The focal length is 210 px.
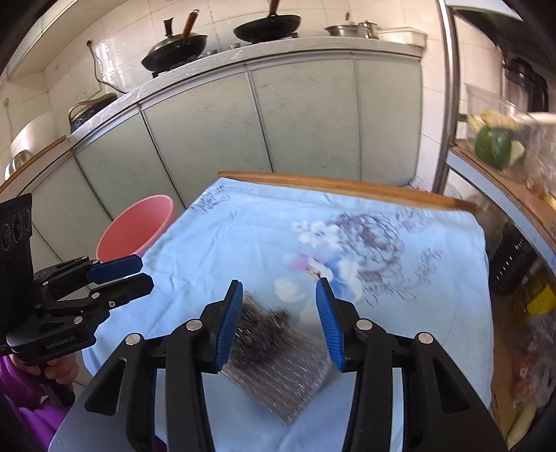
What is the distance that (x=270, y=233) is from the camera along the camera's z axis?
310 mm

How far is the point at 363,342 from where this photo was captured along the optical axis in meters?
0.070

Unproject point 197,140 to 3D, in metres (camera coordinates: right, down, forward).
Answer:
(-0.293, -0.324, 0.688)

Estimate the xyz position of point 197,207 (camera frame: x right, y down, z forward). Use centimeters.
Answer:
(-15.8, -4.4, 39.3)

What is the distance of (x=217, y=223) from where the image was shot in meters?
0.350

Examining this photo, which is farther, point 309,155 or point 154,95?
point 309,155

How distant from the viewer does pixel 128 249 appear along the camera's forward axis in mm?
468

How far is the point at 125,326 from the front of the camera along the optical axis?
224 millimetres

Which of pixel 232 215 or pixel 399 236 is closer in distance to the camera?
pixel 399 236

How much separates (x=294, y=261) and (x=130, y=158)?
30.53 inches

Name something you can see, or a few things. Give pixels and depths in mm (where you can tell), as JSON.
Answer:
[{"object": "light blue cloth", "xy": [243, 243], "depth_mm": 305}, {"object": "steel pot", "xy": [350, 29]}]

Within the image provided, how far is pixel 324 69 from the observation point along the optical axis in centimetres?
59.9

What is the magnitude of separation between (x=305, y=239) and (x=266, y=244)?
5.4cm

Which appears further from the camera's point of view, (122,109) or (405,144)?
(405,144)

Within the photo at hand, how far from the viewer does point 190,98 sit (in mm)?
582

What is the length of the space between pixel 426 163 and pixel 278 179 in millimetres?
942

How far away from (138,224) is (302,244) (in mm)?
457

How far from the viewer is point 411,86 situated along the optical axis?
0.657 meters
